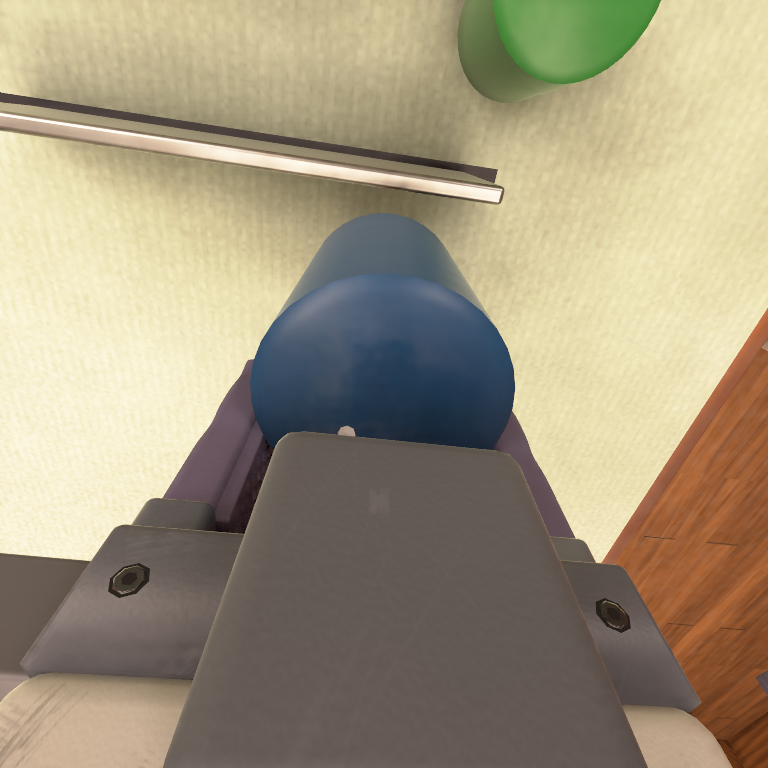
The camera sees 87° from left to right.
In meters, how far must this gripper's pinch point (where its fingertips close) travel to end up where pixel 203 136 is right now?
0.13

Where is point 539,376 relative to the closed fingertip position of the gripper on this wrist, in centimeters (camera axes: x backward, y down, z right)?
(-14.4, 1.0, 12.4)

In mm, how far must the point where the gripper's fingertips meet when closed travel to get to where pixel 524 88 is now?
128

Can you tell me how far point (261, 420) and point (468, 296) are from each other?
0.176 ft

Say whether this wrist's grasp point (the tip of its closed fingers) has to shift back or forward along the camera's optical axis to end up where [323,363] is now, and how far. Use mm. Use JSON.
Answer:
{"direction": "back", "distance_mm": 84}

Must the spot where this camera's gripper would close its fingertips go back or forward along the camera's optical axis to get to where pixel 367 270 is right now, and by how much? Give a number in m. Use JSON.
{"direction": "back", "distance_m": 0.088}

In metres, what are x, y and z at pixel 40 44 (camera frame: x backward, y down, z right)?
(-0.211, -0.178, -0.181)

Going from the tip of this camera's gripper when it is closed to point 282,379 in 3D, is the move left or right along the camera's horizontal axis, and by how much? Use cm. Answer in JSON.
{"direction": "left", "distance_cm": 1.8}

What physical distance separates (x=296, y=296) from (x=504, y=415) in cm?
5.3

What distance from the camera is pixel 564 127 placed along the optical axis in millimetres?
228

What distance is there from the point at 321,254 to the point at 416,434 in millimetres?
60

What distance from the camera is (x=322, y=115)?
0.23m

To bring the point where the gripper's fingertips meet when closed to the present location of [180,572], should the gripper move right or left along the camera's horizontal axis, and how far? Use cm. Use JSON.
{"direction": "left", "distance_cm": 2.5}

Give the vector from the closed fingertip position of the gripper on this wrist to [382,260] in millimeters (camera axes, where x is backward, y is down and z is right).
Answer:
(82, -11, 3)

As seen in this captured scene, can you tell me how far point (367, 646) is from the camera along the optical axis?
3.0 centimetres

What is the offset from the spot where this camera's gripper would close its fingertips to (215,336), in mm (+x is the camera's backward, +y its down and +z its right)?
(-129, -19, -121)

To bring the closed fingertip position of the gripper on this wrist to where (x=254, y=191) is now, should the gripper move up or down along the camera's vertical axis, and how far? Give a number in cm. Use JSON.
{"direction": "up", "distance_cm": 10.2}

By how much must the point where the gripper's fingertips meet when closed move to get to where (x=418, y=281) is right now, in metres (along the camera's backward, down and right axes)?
(0.090, -0.004, 0.010)

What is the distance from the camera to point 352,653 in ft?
0.10

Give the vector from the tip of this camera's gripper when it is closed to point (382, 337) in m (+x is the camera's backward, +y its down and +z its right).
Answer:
(0.087, 0.006, 0.003)
